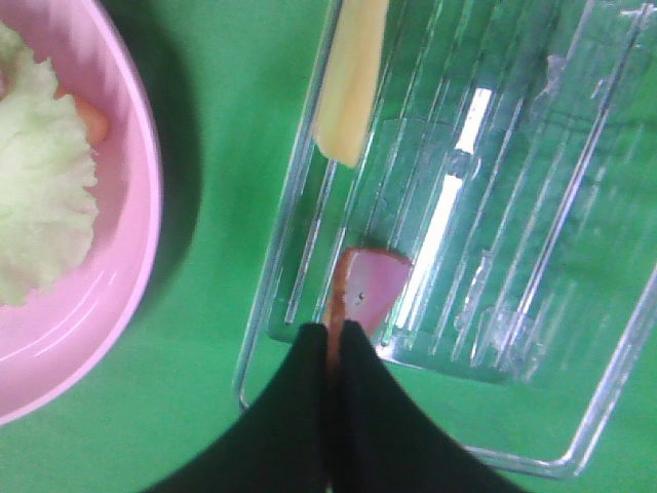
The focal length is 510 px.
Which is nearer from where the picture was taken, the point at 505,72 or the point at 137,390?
the point at 505,72

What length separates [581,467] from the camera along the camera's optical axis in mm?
254

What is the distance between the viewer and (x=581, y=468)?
0.836 feet

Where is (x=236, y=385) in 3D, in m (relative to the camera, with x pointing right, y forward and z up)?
(-0.041, 0.228, -0.070)

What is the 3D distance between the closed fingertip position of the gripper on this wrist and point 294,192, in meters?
0.097

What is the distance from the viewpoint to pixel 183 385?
22.7 centimetres

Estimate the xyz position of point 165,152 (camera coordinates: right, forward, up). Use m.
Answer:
(-0.062, 0.198, 0.029)

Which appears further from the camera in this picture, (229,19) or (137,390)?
(137,390)

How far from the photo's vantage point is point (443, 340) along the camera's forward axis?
22.9 centimetres

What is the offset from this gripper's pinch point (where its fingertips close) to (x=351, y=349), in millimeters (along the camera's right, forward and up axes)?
(4, -19, 7)

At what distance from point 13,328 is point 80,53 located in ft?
0.365

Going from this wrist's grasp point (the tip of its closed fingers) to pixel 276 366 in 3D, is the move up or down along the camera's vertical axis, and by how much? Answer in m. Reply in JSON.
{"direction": "down", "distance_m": 0.030}

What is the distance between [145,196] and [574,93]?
16.6cm

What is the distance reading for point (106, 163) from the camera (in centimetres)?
18.6

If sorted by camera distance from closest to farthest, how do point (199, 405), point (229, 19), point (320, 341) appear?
point (320, 341) < point (229, 19) < point (199, 405)

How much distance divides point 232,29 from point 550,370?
20.0 centimetres

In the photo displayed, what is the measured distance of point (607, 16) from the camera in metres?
0.195

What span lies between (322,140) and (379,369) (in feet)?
0.208

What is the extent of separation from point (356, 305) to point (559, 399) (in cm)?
11.1

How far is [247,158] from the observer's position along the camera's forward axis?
200mm

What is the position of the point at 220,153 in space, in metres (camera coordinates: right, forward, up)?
(-0.042, 0.199, 0.029)

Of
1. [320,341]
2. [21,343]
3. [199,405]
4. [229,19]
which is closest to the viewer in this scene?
[320,341]

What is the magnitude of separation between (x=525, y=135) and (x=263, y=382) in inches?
6.00

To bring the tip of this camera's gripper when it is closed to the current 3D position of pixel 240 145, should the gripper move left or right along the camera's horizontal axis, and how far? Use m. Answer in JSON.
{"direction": "left", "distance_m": 0.034}

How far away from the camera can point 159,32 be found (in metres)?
0.185

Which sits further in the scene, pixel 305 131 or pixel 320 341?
pixel 305 131

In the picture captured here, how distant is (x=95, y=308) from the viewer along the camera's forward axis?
19.9 centimetres
